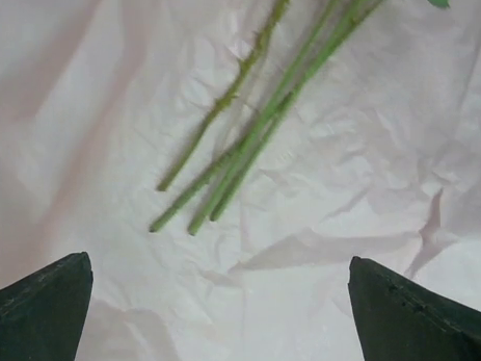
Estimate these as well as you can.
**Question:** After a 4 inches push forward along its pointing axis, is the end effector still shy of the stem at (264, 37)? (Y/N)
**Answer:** Y

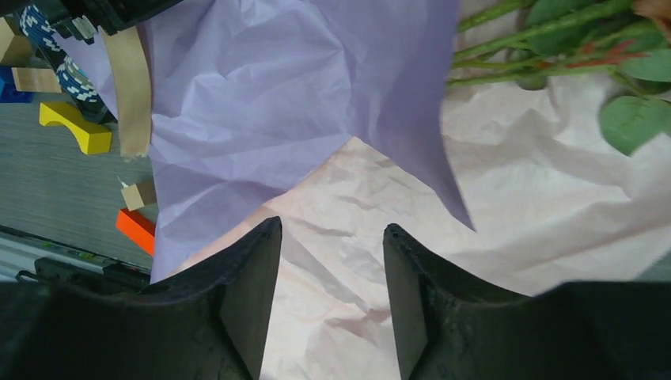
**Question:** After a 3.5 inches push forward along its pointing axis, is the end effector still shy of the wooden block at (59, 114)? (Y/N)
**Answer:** Y

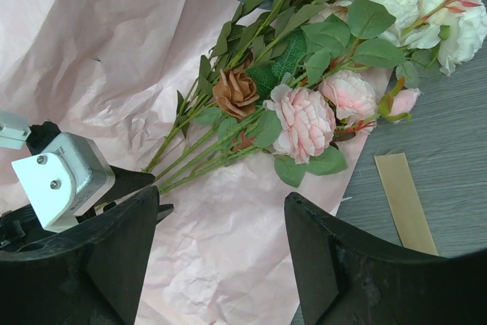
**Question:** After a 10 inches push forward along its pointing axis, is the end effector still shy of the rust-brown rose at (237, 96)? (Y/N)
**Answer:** N

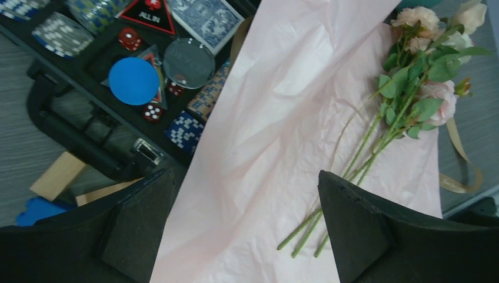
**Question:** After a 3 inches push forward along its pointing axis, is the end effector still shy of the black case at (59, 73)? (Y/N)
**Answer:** Y

